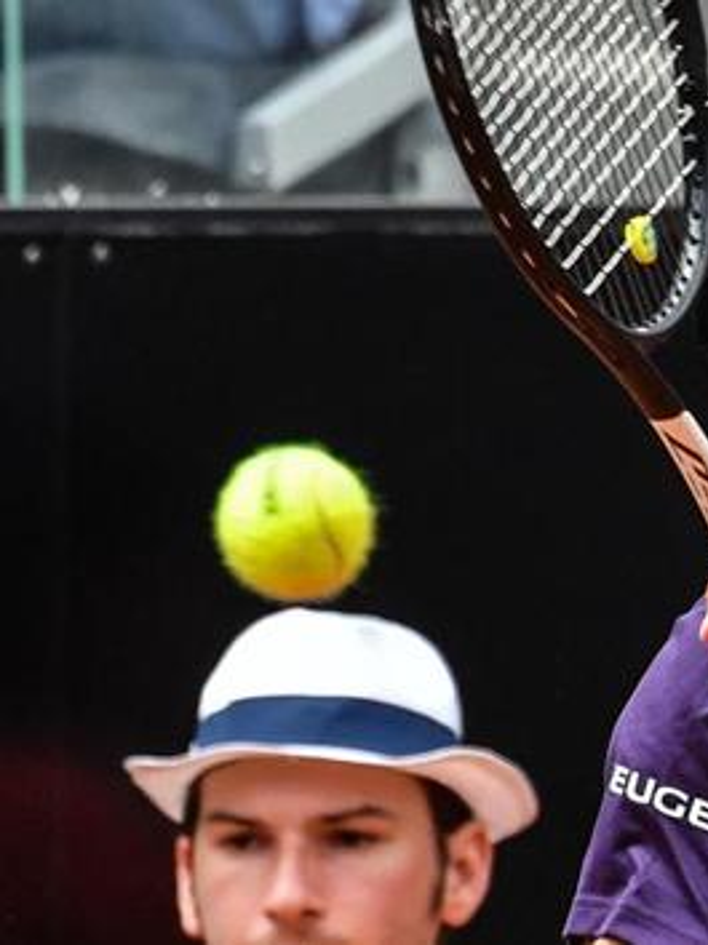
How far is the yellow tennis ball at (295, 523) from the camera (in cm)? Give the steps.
Opposite edges: (212, 522), (377, 522)
Physical span ≈ 18.7 cm
Span in pixels = 377 - 212 = 165 px
Focal length ≈ 7120 px
Distance from the camera = focal length × physical span / span in pixels = 7120 × 18.7 / 165 = 806.9 cm
